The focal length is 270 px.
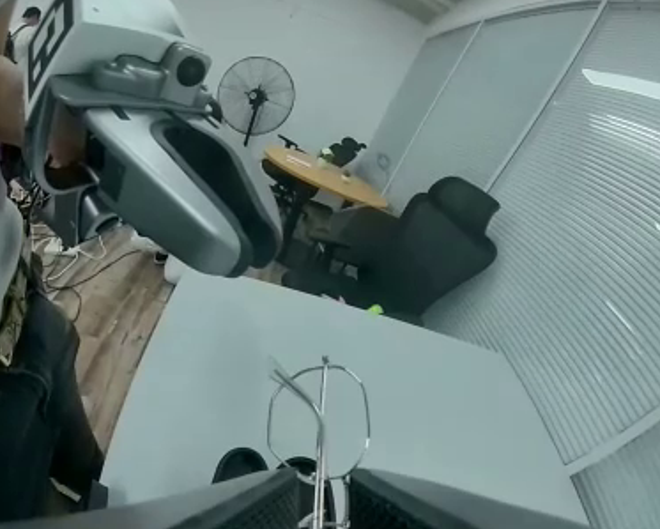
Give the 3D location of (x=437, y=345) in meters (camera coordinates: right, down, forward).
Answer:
(0.285, 0.204, 0.644)

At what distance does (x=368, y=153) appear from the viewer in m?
2.822

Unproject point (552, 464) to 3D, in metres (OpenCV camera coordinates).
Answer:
(0.590, 0.476, 0.437)

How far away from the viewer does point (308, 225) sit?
112.10 inches

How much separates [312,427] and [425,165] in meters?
1.810

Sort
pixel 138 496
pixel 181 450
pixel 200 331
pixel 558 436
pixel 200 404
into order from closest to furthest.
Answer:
1. pixel 138 496
2. pixel 181 450
3. pixel 200 404
4. pixel 200 331
5. pixel 558 436

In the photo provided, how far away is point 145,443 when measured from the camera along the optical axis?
215 mm

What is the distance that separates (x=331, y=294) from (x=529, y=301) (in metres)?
0.829

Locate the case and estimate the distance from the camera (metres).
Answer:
(239, 467), 0.224 metres

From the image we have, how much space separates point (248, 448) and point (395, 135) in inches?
101.03

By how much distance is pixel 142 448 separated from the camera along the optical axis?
0.208 metres

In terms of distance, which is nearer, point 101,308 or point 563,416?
point 563,416

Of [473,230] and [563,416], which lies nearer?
[563,416]

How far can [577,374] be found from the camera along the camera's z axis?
561mm

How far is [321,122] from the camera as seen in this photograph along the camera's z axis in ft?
9.029

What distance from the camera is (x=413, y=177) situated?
1.853m

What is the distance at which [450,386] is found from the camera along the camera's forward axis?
526mm

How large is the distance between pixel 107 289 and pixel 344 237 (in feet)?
4.112
